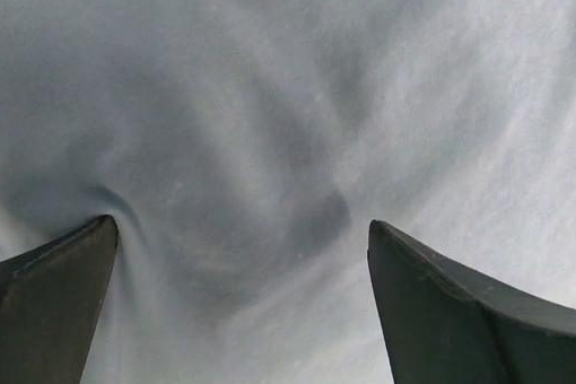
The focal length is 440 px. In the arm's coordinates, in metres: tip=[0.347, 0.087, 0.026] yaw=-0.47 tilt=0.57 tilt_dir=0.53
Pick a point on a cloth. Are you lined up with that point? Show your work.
Cloth: at (247, 79)
Spot straight below the gripper: (227, 207)
Gap right in the image: about 0.008 m
Gap up in the image: about 0.047 m
Image right, in the arm's axes = (cos(yaw), sin(yaw)) = (cos(-0.47), sin(-0.47)) = (0.892, -0.453)
Image up, in the arm's axes = (-sin(yaw), cos(yaw)) = (0.453, 0.892)
Move = gap right * image right + gap up * image up = 0.008 * (0.892, -0.453) + 0.047 * (0.453, 0.892) = (0.028, 0.038) m
Target = tip + move = (0.347, 0.087) + (0.028, 0.038) = (0.375, 0.125) m
Length of the move = sqrt(0.028^2 + 0.038^2) = 0.047 m
Lined up (within 0.02 m)? 0.047 >= 0.02, so no
